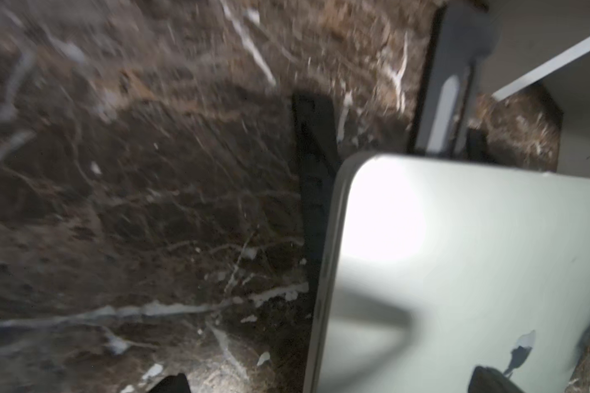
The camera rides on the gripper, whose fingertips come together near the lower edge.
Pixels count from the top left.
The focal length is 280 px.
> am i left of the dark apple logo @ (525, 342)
yes
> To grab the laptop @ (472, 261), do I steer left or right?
right
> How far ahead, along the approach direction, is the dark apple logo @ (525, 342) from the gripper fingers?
6.3 cm
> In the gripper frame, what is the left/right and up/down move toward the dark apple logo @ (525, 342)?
right: 12.6 cm, down: 5.0 cm
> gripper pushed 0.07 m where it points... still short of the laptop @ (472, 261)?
no
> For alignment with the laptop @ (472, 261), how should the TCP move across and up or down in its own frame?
right: 6.1 cm, up: 2.5 cm
